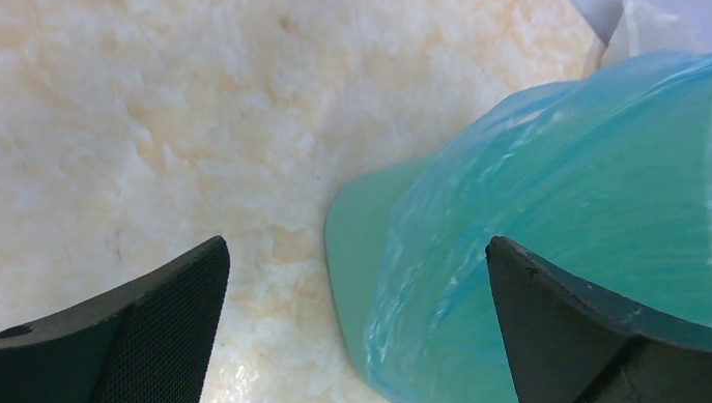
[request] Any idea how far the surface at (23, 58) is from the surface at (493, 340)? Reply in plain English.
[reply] The surface at (23, 58) and the surface at (493, 340) sit about 29.0 cm from each other.
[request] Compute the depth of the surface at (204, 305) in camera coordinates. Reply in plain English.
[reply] The surface at (204, 305) lies at roughly 12.7 cm from the camera.
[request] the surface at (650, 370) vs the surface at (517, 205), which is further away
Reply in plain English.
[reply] When the surface at (650, 370) and the surface at (517, 205) are compared by camera distance, the farther is the surface at (517, 205).
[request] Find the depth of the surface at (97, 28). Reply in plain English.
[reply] From where the picture was taken, the surface at (97, 28) is about 27.4 cm away.
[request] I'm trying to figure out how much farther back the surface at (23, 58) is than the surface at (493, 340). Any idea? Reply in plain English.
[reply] In this image, the surface at (23, 58) is behind the surface at (493, 340) by roughly 7.9 cm.
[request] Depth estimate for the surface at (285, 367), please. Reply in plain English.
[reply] From the viewpoint of this photo, the surface at (285, 367) is 32.8 cm away.
